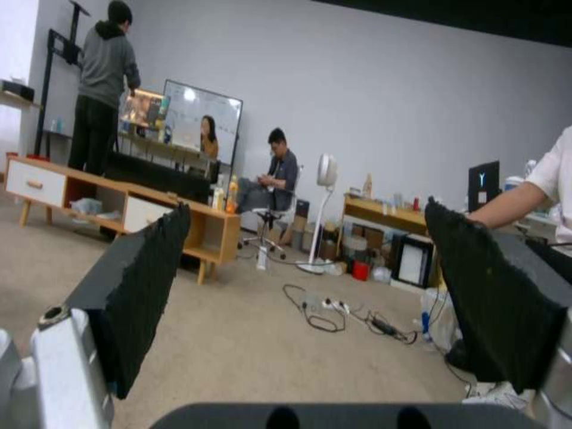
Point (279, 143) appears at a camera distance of 328 cm.
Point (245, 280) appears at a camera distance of 223 cm.
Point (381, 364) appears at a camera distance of 150 cm.
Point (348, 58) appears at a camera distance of 445 cm.
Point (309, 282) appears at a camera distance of 265 cm.
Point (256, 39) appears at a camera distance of 461 cm.
